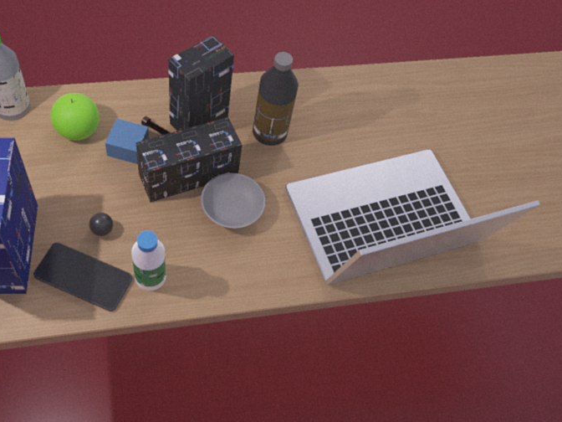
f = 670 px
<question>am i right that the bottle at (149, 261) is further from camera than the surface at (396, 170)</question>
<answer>Nope.</answer>
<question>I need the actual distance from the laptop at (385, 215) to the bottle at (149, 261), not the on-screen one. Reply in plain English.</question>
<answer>Close to 0.44 meters.</answer>
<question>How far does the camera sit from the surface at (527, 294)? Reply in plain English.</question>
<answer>Depth: 1.89 meters.</answer>
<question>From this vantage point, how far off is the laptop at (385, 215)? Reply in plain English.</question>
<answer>1.20 meters, roughly.</answer>
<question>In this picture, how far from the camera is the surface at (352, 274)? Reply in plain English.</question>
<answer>The depth is 1.10 meters.</answer>
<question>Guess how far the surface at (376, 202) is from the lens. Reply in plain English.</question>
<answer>It's about 1.22 meters away.</answer>
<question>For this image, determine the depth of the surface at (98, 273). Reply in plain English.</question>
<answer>It's 1.08 meters away.</answer>
